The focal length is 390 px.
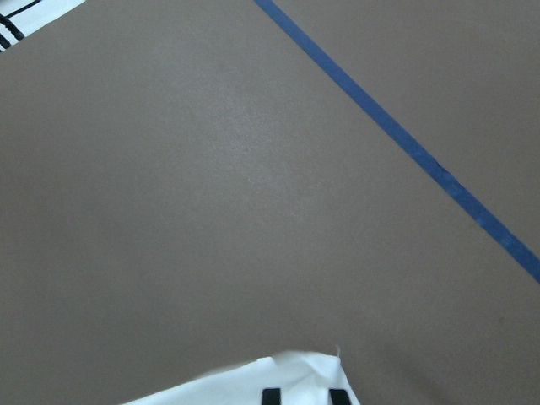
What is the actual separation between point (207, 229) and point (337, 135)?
0.10m

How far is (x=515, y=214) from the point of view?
0.720 feet

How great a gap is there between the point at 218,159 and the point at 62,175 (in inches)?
4.07

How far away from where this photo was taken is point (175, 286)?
224 mm

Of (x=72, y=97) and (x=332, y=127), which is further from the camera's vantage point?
(x=72, y=97)

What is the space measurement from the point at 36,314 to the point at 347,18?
0.910 ft

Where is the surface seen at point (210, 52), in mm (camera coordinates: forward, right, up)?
(278, -43, 106)

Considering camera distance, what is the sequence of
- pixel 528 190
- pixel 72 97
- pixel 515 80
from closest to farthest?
pixel 528 190, pixel 515 80, pixel 72 97

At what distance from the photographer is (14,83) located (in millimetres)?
285

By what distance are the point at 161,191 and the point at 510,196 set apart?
0.21 metres

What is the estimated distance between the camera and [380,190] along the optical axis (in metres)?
0.23

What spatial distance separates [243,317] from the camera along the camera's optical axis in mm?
214

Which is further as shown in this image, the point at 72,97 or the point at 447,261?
the point at 72,97

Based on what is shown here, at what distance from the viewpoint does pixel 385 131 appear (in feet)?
0.80

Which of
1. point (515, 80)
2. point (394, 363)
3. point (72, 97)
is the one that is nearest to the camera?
point (394, 363)

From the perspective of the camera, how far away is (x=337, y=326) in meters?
0.21

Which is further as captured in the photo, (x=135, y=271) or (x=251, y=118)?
(x=251, y=118)

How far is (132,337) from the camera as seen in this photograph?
0.22 m

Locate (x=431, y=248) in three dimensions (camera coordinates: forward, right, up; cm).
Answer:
(21.8, 9.0, -2.6)

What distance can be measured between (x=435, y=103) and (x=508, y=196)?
0.234ft

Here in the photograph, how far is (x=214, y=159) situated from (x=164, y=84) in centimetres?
7.1

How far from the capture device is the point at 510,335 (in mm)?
199

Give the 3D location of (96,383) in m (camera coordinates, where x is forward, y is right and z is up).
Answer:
(0.209, -0.094, -0.098)
